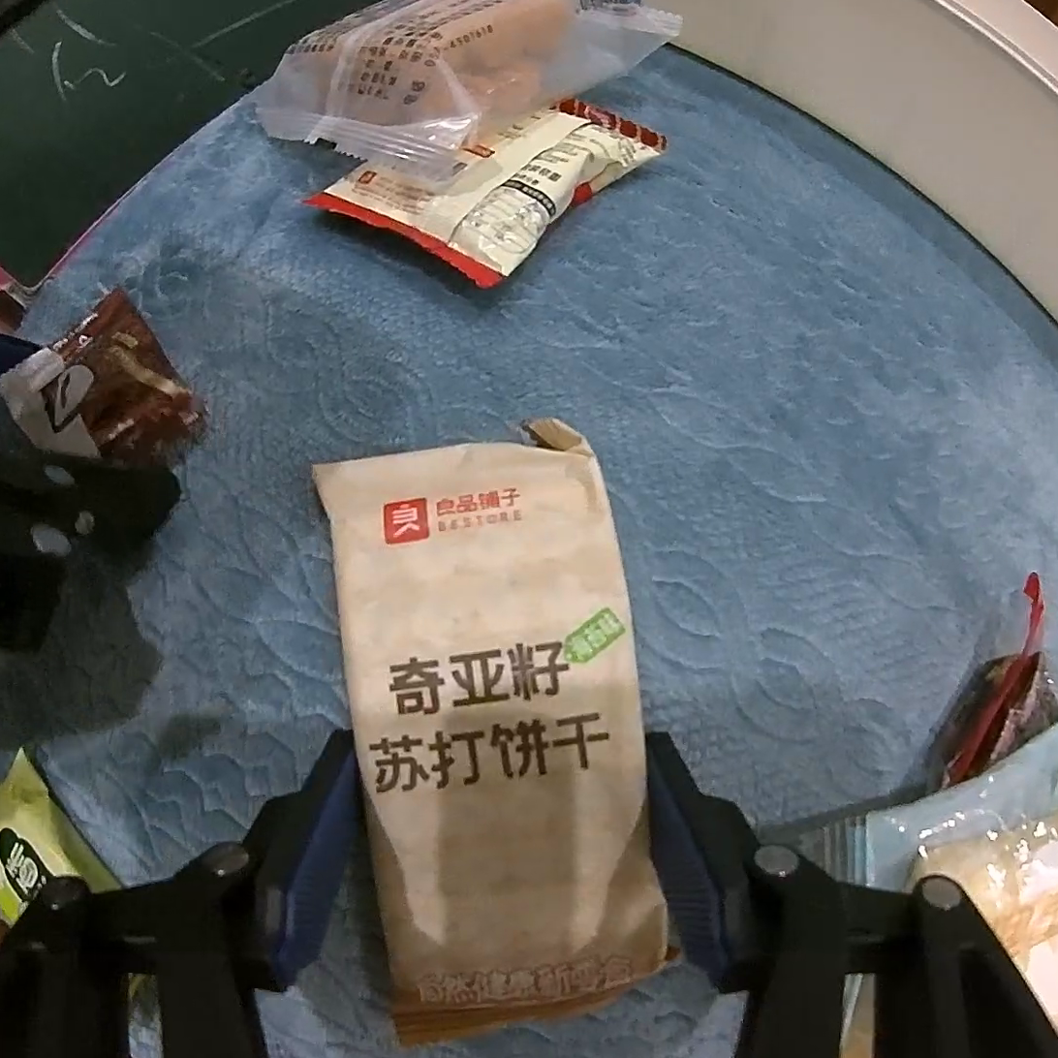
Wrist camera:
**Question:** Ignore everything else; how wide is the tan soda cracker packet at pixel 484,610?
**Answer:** roughly 5.4 cm

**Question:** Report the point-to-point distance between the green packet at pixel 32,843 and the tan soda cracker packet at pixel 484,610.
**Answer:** roughly 13.1 cm

